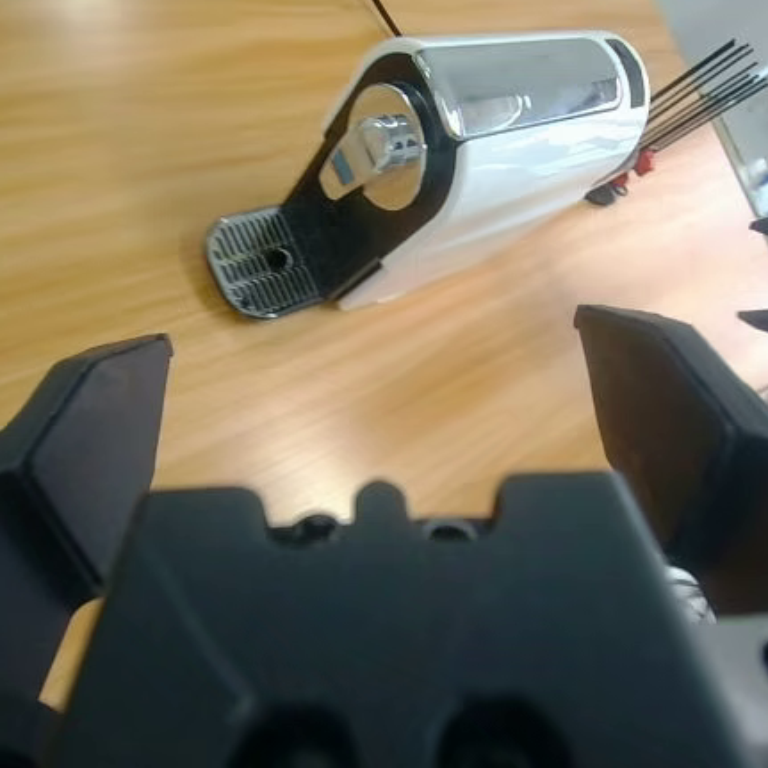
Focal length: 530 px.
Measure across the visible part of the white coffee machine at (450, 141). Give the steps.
Real size ≈ 32.4 cm
Edge pixels: (209, 262), (633, 50)
Size in the image = √((633 − 209)² + (262 − 50)²) = 474 px
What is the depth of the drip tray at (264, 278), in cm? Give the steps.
Real size ≈ 8.1 cm
Edge pixels: (234, 217), (281, 314)
Size in the image = √((281 − 234)² + (314 − 217)²) = 108 px
Distance from the camera = focal length × real size ÷ size in the image = 530 × 8.1 ÷ 108 = 39.8 cm
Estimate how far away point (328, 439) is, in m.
0.427
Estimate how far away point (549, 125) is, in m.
0.307
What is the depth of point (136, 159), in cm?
39.8
